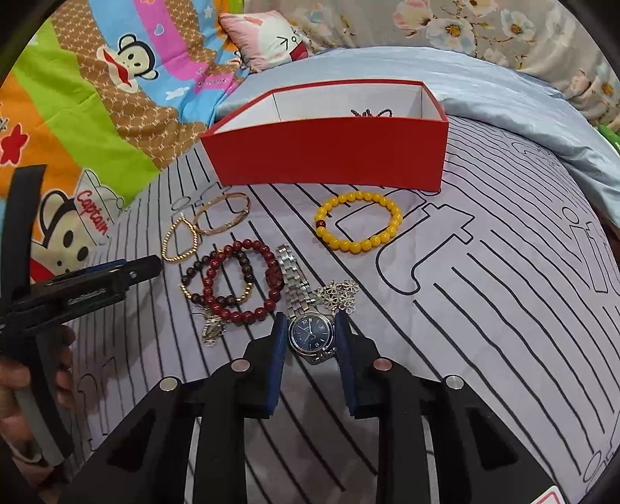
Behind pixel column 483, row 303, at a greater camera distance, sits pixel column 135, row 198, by 7.2 inches.
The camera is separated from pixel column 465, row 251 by 5.6 inches.
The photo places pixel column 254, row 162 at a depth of 8.4 inches.
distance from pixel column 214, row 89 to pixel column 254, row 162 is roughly 18.1 inches
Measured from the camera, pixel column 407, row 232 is 6.4 inches away.
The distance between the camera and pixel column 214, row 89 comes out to 18.1 inches.
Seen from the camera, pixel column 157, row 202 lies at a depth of 10.6 inches.
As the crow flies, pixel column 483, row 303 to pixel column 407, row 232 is 2.9 inches.
